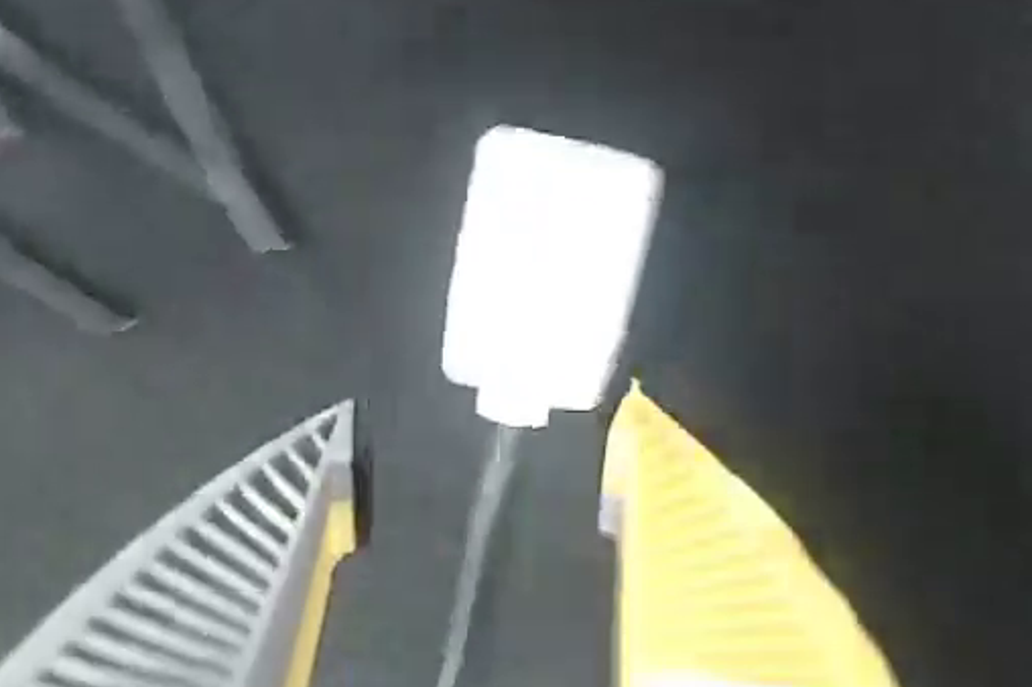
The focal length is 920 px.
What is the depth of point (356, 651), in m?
0.210
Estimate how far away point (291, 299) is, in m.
0.202
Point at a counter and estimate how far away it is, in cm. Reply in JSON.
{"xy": [882, 55], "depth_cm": 17.6}
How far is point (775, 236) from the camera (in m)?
0.184
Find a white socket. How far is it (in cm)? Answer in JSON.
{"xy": [553, 263], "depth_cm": 15.6}
